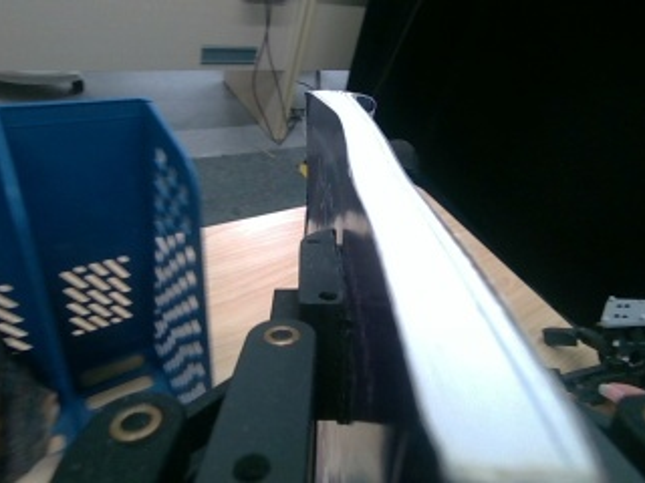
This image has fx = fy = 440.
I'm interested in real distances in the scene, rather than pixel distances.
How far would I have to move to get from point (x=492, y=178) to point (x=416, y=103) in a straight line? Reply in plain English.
That's roughly 1.4 ft.
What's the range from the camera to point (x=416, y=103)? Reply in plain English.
I'd say 5.5 ft.
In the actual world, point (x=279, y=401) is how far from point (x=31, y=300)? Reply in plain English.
I'd say 1.1 ft.
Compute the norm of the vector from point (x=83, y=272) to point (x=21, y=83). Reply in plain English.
Just about 5.7 ft.
